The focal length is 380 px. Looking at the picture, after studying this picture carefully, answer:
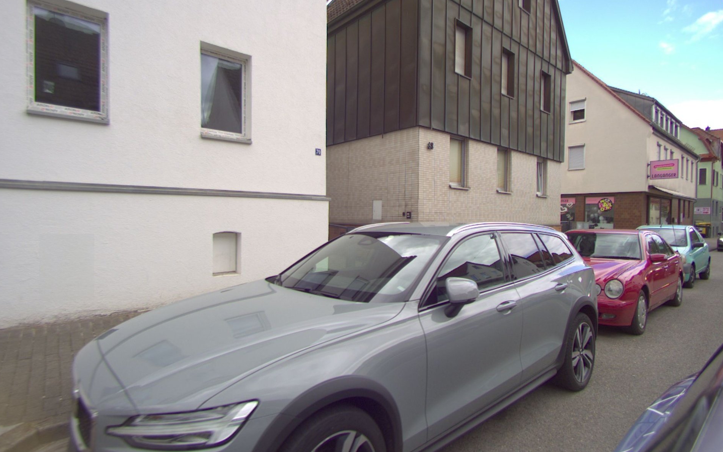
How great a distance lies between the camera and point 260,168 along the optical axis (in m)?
6.27

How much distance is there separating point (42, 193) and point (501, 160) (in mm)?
10938

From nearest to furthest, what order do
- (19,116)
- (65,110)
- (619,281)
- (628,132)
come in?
(19,116), (65,110), (619,281), (628,132)

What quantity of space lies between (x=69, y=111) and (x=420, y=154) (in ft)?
21.5

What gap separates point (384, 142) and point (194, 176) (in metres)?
5.32

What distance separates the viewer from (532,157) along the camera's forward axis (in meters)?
12.5

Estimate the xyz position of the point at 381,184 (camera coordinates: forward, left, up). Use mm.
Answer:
(9760, -526, 1029)

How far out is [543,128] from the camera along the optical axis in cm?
1277

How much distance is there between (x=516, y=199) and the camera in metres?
11.8

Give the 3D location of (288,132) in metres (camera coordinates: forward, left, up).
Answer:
(6.61, 1.28, 1.59)

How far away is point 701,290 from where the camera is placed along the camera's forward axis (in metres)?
8.60

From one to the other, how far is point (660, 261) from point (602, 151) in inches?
807

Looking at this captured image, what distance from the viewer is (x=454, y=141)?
10.0m

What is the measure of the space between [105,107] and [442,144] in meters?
6.98

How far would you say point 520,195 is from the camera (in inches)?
472

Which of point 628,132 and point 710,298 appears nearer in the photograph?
point 710,298

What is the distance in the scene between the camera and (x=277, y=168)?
6.48m

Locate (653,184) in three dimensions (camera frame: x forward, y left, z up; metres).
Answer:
(21.89, -16.75, 2.26)

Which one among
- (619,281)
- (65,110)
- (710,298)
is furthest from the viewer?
(710,298)

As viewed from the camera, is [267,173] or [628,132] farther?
[628,132]

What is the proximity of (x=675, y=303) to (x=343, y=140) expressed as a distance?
328 inches

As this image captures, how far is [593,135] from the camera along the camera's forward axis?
930 inches

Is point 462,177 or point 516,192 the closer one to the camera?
point 462,177
